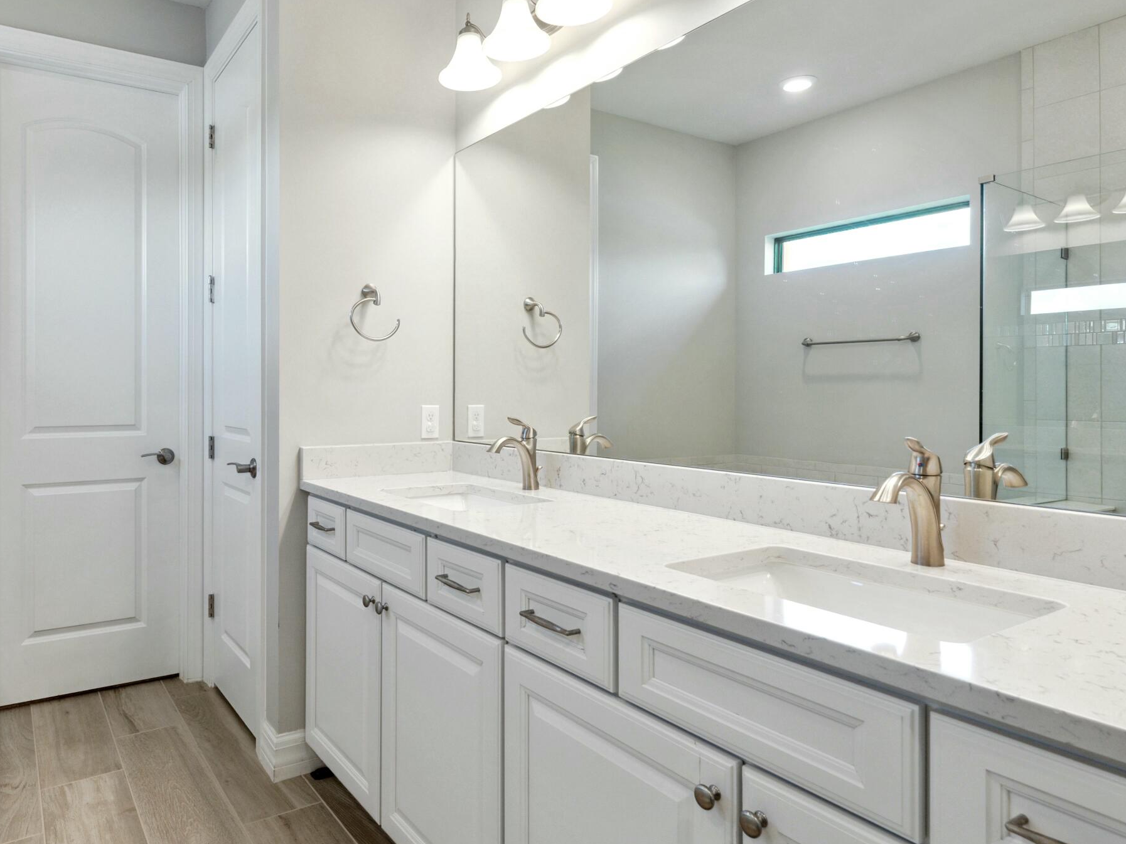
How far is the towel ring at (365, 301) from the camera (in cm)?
239.2
